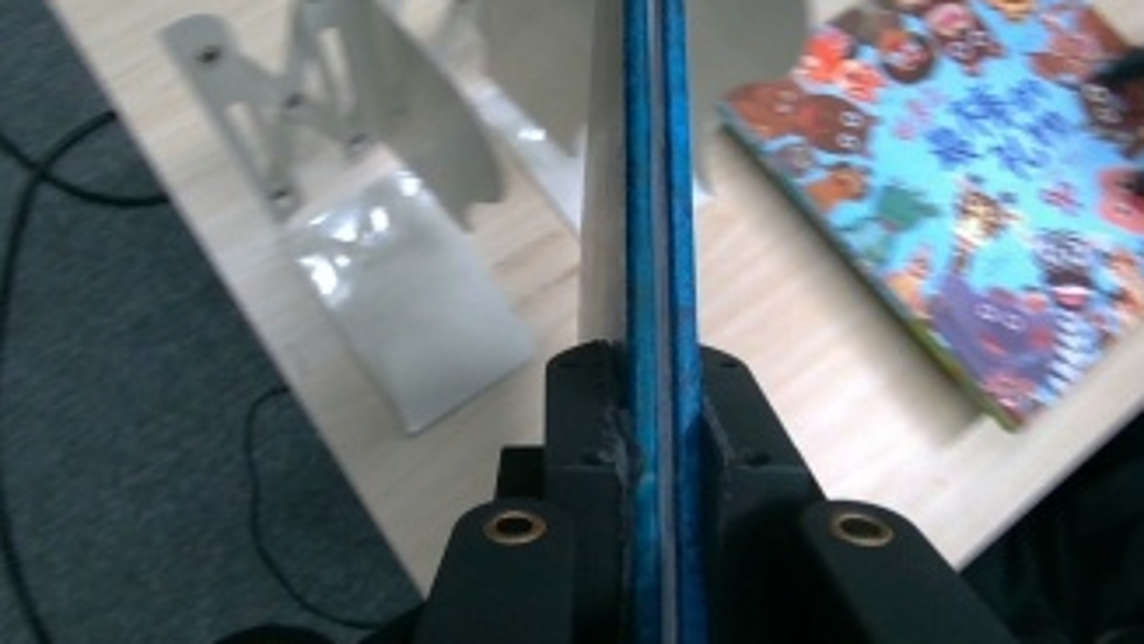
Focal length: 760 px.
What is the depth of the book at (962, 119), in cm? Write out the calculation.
Real size ≈ 25.5 cm
Edges: (859, 5), (1141, 316)
Size in the image = √((1141 - 859)² + (316 - 5)²) = 420 px
Depth = focal length × real size / size in the image = 760 × 25.5 / 420 = 46.1 cm
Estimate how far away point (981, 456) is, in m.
0.446
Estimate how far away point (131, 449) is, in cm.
98.5
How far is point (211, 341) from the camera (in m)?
1.033
